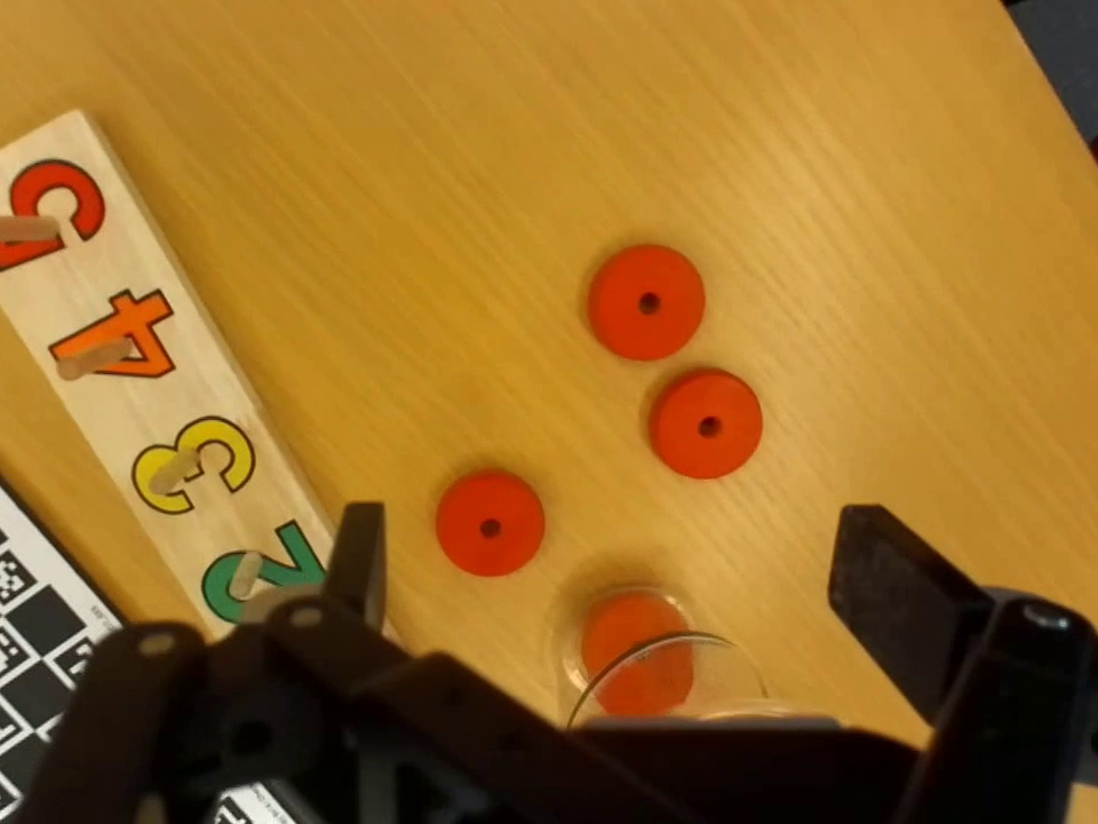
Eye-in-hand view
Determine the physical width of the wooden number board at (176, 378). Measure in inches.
~2.2 in

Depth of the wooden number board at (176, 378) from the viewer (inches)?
~10.5 in

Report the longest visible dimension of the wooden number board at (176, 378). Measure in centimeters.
~16.1 cm

